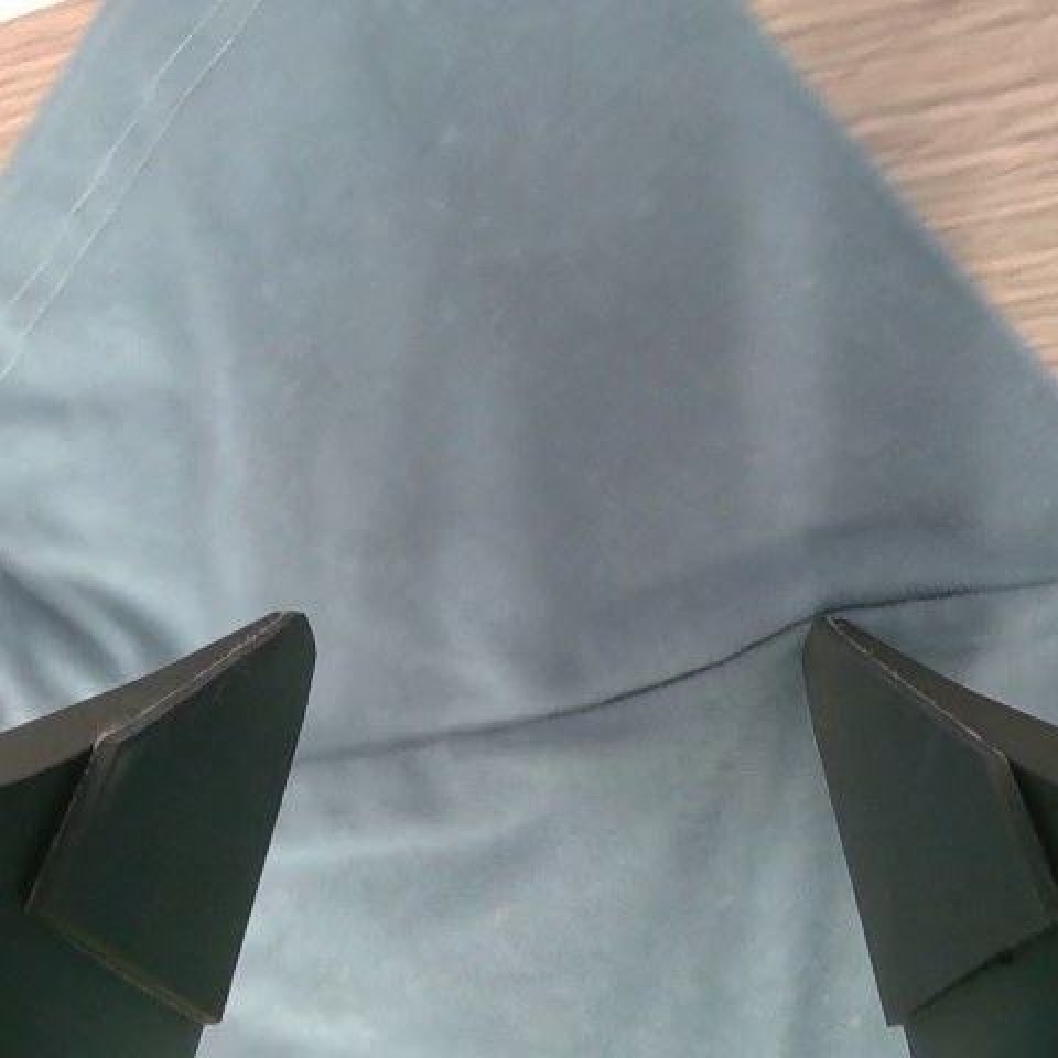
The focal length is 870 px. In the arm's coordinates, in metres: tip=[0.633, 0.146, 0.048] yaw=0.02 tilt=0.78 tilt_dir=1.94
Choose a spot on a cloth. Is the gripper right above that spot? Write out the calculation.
Cloth: at (492, 336)
Where the gripper would land: (581, 609)
Gap right in the image ≈ -0.017 m
Gap up in the image ≈ 0.051 m
Image right, in the arm's axes = (cos(yaw), sin(yaw)) = (cos(0.02), sin(0.02)) = (1.000, 0.020)
Image up, in the arm's axes = (-sin(yaw), cos(yaw)) = (-0.020, 1.000)
Move = gap right × image right + gap up × image up = -0.017 × (1.000, 0.020) + 0.051 × (-0.020, 1.000) = (-0.018, 0.051) m
Goal = tip + move = (0.633, 0.146) + (-0.018, 0.051) = (0.615, 0.197) m
Distance to move = √((-0.018)² + 0.051²) = 0.054 m
Lined up (within 0.02 m)? 0.054 ≥ 0.02, so no
